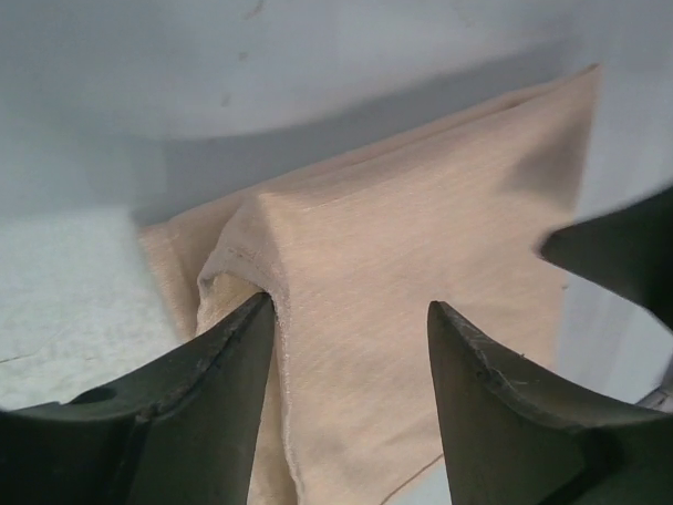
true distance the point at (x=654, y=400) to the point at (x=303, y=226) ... 73 cm
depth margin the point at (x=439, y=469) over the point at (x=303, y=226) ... 16 cm
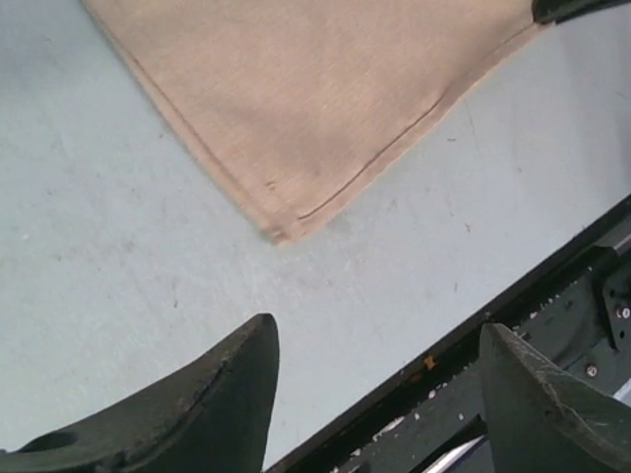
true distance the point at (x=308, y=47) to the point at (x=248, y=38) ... 3 cm
